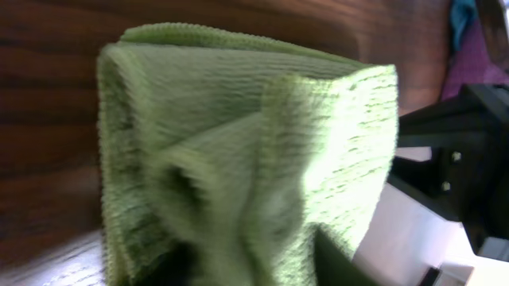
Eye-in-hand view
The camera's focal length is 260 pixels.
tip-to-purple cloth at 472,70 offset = Right 0.25 m; up 0.02 m; forward 0.23 m
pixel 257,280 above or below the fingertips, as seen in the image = Below
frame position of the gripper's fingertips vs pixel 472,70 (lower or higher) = Lower
